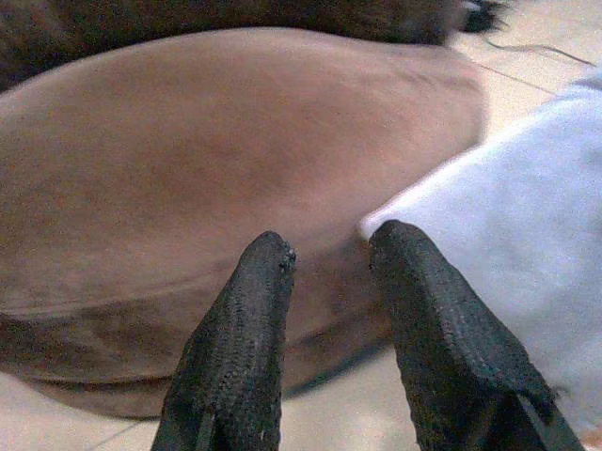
### how far the surface at (327,119) from the surface at (355,221)
Give it in metres.
0.101 m

### How far off is the surface at (420,427) from whoever took this picture? Give it in metres.
0.071 m

### Give me the range from the camera to the surface at (320,303). Give it in metres.
0.341 m

### How far from the surface at (70,318) is the surface at (36,266)? Give it in metres.
0.046 m

### Compared with the surface at (36,266), is the surface at (268,295) farther from the camera?
nope

### Camera-to-surface at (327,119) range? Give it in metres.
0.348 m

### Is the surface at (70,318) out past 0.21 m from the camera?
yep

